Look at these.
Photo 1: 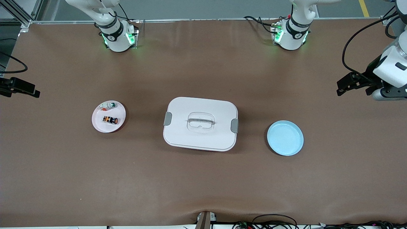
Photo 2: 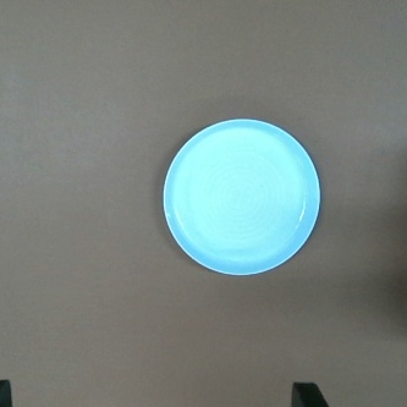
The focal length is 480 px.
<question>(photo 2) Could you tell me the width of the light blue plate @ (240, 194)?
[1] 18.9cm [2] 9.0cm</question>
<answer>1</answer>
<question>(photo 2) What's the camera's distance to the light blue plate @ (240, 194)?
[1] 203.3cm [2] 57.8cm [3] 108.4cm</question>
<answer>2</answer>
